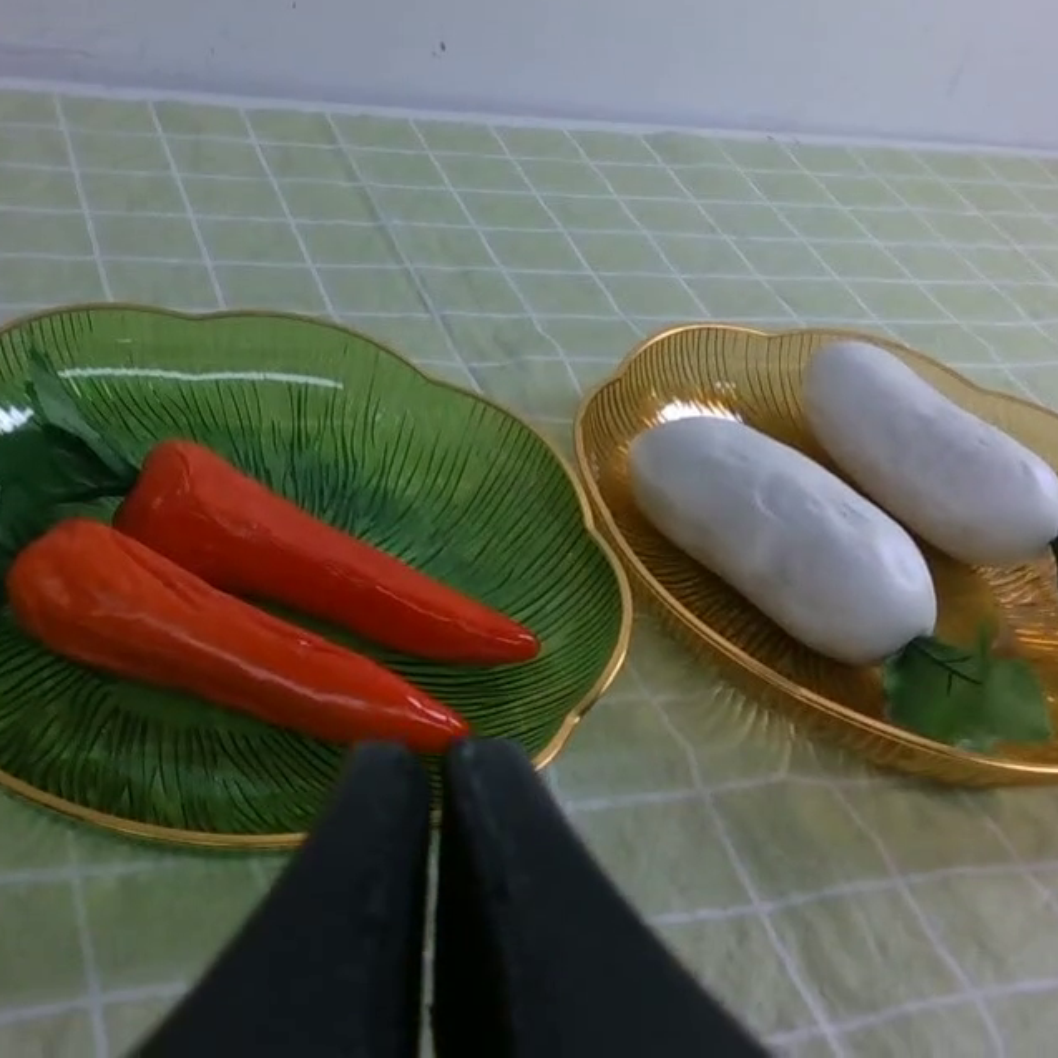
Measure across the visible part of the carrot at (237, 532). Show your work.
True size ≈ 16.4 cm
Edge pixels: (34, 419), (473, 664)
Size in the image = √((473 - 34)² + (664 - 419)²) = 503 px
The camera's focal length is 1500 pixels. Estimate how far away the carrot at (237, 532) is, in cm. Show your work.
Depth = focal length × true size / size in the image = 1500 × 16.4 / 503 = 48.9 cm
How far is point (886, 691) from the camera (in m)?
0.51
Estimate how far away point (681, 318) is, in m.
0.72
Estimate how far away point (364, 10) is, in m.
0.80
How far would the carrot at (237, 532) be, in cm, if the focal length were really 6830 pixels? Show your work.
Depth = focal length × true size / size in the image = 6830 × 16.4 / 503 = 222.7 cm
